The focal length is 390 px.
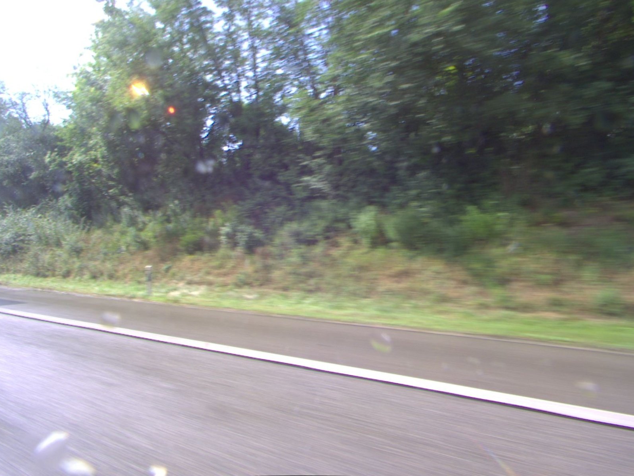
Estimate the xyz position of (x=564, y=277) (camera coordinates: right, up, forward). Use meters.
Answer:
(5.91, -0.91, 9.60)

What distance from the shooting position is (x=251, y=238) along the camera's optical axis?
15.2 m

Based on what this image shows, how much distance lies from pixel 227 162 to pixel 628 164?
637 inches

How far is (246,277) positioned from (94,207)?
1663 centimetres

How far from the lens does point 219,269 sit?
15039 millimetres

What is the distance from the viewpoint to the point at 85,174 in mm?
24602

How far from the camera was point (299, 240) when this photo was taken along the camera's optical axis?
14.5 metres

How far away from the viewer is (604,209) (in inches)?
453

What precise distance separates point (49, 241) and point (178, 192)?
8.31 m

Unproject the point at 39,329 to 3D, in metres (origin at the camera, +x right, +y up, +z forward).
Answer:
(-5.21, -1.65, 7.03)

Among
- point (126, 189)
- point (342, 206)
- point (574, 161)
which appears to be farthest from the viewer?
point (126, 189)

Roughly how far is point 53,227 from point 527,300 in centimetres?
2558

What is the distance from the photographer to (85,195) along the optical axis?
2471 centimetres

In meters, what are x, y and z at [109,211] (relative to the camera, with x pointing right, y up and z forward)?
(-13.09, 1.59, 24.00)

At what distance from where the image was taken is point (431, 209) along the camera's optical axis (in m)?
12.4

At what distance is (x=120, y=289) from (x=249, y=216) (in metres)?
6.32

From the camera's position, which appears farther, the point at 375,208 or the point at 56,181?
the point at 56,181

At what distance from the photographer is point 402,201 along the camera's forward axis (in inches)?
537

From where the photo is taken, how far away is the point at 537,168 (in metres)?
13.0

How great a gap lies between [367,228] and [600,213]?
640 centimetres

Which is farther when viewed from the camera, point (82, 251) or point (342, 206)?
point (82, 251)

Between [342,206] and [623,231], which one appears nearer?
[623,231]

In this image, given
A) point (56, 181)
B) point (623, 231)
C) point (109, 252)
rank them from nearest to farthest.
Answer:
point (623, 231) → point (109, 252) → point (56, 181)
